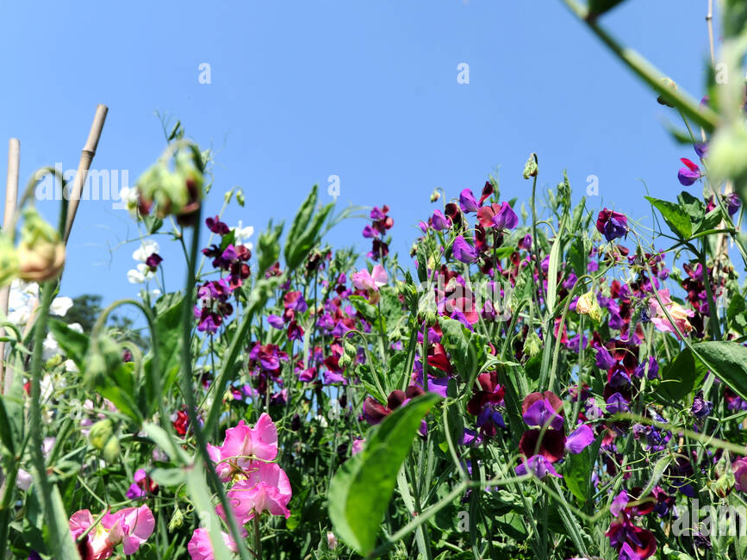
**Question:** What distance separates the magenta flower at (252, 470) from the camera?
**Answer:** 18.1 in

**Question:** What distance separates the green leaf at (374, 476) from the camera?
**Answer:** 10.8 in

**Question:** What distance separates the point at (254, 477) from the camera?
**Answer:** 18.0 in

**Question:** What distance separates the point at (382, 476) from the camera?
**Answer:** 10.8 in

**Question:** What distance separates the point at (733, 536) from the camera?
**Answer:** 21.4 in

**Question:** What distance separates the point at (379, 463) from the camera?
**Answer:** 10.8 in

